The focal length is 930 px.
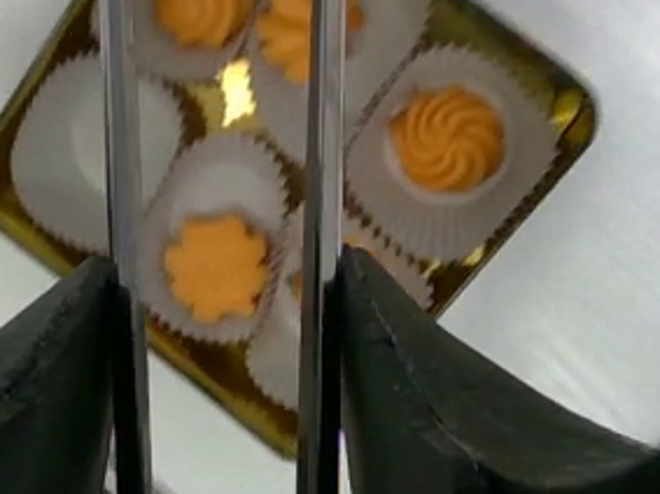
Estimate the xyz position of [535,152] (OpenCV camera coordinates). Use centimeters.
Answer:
(7.0, -3.3, 32.3)

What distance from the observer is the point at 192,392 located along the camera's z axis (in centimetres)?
40.2

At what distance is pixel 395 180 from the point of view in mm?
338

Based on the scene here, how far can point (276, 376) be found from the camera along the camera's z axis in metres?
0.366

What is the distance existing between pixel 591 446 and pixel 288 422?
0.983 ft

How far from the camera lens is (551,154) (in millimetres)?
320

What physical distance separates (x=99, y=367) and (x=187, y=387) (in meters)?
0.288

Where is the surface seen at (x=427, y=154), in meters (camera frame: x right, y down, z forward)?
(0.035, -0.034, 0.337)

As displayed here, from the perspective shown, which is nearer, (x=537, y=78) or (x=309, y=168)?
(x=537, y=78)

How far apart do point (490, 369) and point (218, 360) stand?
27.2 cm

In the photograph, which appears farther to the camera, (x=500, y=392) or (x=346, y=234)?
(x=346, y=234)

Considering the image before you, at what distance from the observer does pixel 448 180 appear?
1.116 ft

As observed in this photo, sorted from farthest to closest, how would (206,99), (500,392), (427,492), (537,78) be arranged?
(206,99), (537,78), (500,392), (427,492)

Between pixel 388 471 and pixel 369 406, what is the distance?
0.011 m

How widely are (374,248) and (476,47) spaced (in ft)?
0.262

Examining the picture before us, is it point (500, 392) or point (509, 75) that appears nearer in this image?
point (500, 392)

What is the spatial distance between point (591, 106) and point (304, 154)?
0.329 ft

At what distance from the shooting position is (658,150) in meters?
0.344

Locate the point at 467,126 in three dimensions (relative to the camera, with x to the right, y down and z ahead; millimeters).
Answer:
(49, -43, 333)

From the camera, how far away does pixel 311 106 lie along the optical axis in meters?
0.330

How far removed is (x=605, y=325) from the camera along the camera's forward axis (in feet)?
1.205

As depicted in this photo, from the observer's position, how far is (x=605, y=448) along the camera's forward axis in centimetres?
7.4

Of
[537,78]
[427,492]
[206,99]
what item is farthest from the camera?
[206,99]
